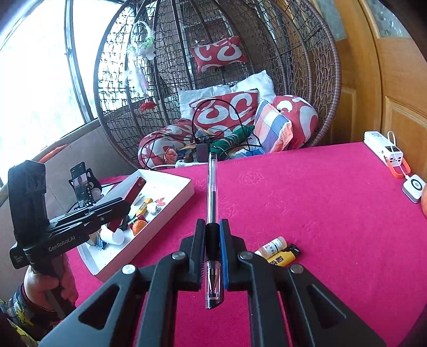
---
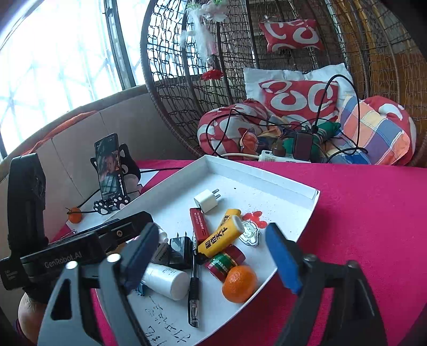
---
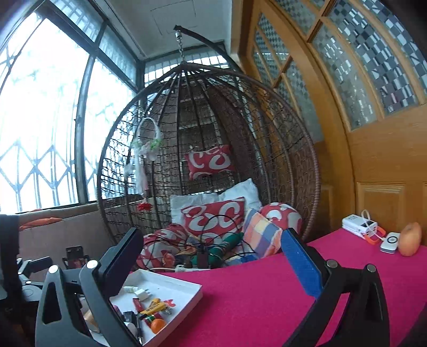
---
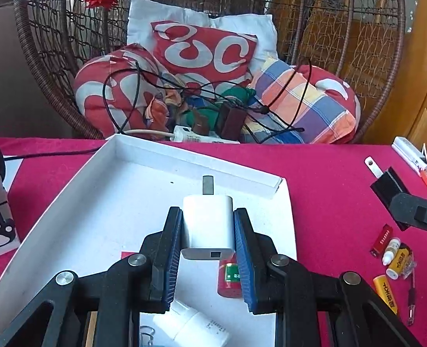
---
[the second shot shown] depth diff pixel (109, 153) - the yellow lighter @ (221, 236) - 15.2 cm
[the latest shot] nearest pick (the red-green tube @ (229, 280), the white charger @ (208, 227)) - The white charger
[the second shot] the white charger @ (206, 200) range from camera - 26.1 cm
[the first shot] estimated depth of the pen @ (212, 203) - 13.6 cm
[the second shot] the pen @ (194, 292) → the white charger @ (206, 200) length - 14.4 cm
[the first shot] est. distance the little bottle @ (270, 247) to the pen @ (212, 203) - 13.0 cm
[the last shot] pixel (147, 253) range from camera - 8.7 cm
